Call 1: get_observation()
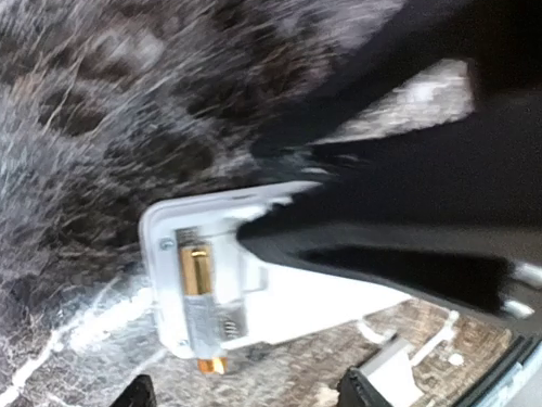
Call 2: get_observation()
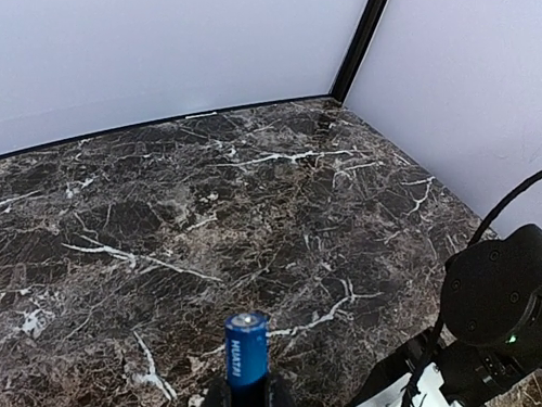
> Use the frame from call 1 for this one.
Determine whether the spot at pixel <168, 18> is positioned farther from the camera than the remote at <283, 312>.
Nope
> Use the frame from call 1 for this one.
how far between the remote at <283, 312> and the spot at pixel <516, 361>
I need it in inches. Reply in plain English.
Approximately 12.4 in.
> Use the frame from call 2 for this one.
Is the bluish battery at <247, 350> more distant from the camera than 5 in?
Nope
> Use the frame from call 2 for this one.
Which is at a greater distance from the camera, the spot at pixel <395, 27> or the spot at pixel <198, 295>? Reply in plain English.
The spot at pixel <395, 27>, I'd say.
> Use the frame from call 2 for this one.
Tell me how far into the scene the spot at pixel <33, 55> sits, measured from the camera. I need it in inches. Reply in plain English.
14.5 in from the camera.
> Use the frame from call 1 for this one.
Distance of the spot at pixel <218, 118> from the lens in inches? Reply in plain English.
Approximately 4.4 in.
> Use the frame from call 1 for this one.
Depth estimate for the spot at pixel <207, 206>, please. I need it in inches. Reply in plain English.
Looks like 4.2 in.
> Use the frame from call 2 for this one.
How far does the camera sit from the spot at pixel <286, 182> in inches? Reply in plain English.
Around 20.9 in.
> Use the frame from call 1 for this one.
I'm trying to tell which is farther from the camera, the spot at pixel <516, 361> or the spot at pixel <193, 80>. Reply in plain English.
The farther one is the spot at pixel <516, 361>.
